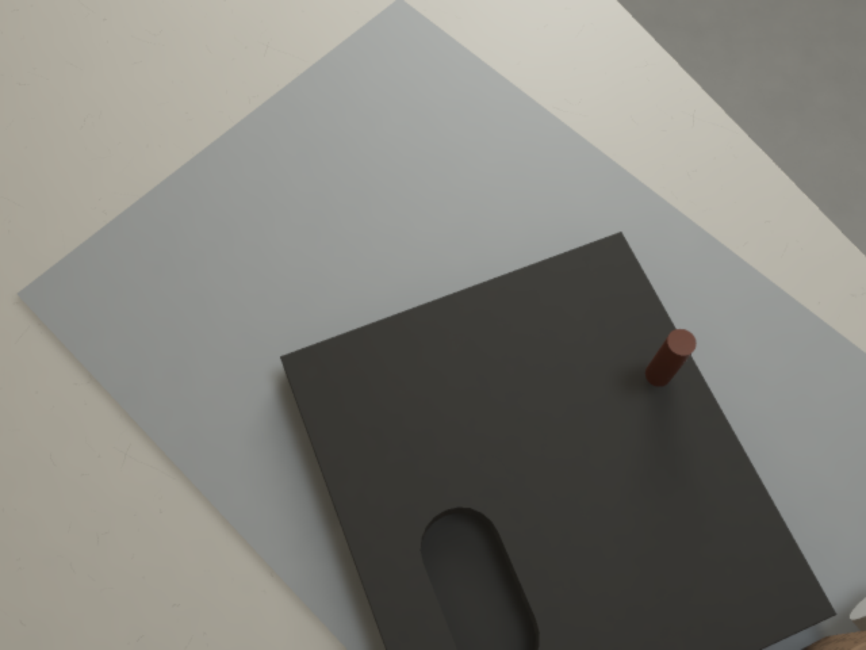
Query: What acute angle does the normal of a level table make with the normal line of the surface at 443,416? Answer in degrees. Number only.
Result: 0
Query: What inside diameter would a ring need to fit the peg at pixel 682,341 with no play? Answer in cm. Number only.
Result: 1
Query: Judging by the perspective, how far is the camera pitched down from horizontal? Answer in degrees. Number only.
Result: 67
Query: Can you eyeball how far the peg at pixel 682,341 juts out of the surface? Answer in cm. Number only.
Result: 4
